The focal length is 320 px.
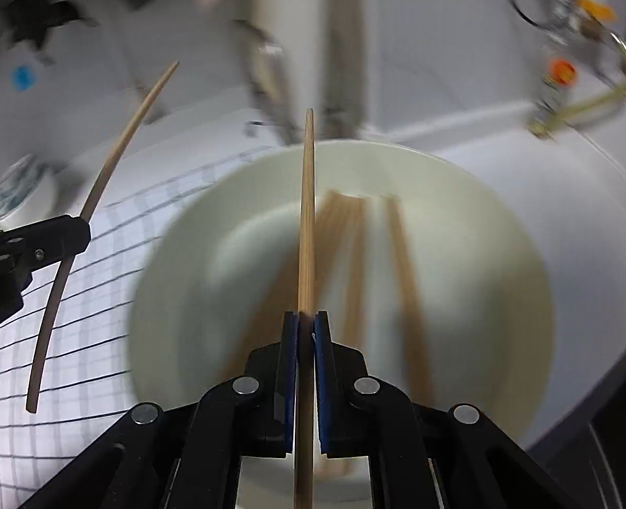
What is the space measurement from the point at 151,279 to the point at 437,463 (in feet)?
0.737

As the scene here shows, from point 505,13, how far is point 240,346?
463 mm

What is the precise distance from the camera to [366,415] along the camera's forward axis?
0.240ft

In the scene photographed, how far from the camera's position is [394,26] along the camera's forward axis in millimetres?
244

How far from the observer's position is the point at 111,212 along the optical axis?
35.3 centimetres

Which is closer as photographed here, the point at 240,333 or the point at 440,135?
the point at 240,333

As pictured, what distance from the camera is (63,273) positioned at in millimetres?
127

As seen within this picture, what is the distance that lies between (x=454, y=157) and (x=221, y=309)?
32.8cm

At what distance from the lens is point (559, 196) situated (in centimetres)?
31.0

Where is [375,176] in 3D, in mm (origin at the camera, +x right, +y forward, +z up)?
(58, 285, 72)

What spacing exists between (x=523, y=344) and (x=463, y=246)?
0.105 meters

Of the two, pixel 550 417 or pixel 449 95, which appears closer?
pixel 550 417

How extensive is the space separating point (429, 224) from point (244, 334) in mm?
186

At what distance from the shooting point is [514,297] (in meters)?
0.204

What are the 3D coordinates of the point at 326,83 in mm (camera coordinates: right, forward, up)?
(14, 270, 161)

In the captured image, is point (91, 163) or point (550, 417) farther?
point (91, 163)

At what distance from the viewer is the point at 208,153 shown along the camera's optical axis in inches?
17.37

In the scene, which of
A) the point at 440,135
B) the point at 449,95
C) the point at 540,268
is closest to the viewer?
the point at 540,268

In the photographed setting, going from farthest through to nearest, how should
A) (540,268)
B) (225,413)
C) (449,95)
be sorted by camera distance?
(449,95) > (540,268) > (225,413)

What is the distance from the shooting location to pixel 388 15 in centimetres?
23.4

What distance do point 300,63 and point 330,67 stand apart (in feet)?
0.091

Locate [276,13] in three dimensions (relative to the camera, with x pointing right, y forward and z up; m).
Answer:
(-0.035, 0.256, 0.244)

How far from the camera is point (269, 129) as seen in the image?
45.1 cm
